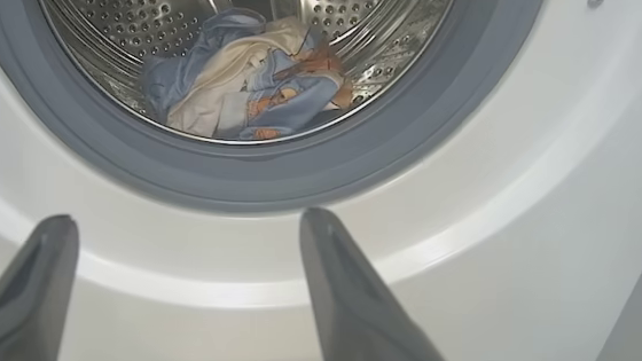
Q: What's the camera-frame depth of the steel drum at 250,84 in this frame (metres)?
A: The camera is 0.493m from the steel drum at 250,84.
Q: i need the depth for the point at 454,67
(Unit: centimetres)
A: About 36.9cm from the camera.
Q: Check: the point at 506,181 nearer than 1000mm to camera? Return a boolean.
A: true
